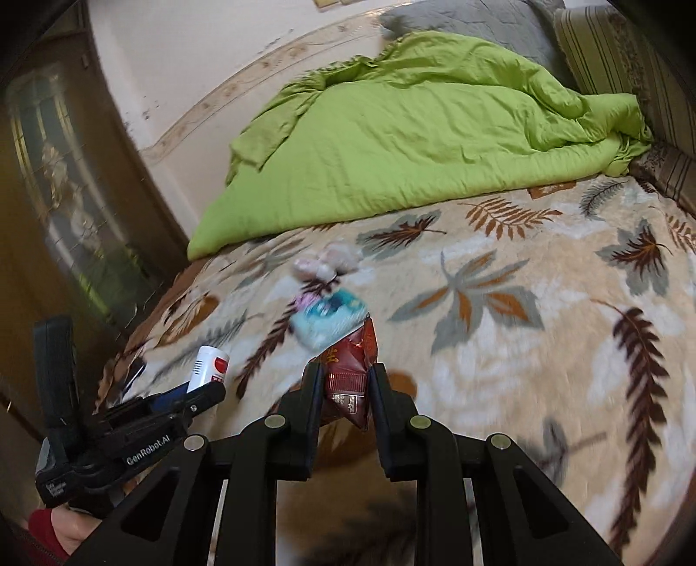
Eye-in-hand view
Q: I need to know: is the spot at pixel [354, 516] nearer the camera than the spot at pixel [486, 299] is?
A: Yes
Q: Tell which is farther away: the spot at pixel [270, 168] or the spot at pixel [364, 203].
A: The spot at pixel [270, 168]
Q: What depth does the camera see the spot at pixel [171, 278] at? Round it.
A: 39 in
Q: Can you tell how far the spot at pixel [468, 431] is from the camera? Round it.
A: 6 in
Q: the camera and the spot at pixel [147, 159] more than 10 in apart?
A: Yes
